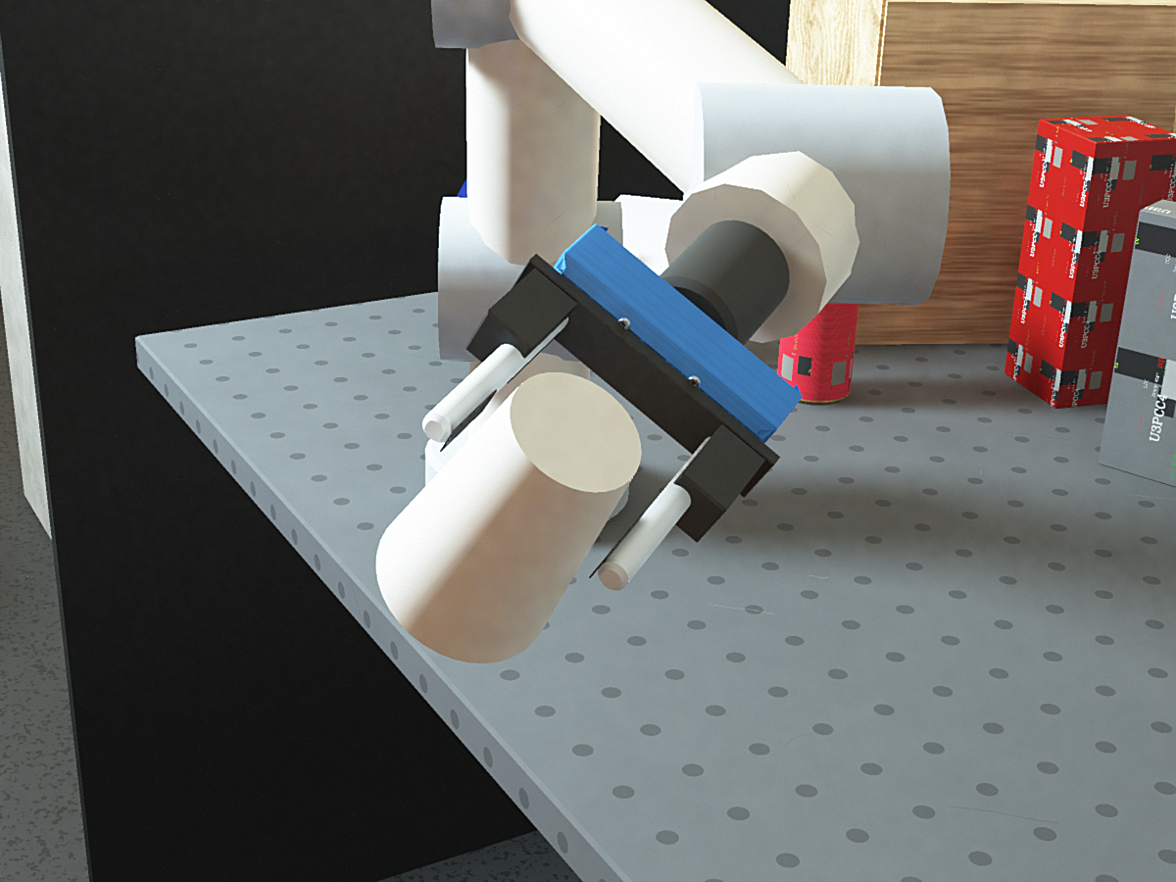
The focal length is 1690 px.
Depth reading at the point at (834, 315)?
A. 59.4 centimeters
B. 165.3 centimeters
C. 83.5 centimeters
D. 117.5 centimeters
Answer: D
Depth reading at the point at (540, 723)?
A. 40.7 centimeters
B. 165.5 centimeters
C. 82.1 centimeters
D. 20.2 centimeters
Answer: C
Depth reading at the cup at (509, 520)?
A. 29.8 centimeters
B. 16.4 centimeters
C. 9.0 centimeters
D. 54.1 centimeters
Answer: D
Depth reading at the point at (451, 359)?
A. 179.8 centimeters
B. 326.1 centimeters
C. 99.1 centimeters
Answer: C
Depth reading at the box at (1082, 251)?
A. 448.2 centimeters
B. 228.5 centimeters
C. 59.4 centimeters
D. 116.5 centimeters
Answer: D
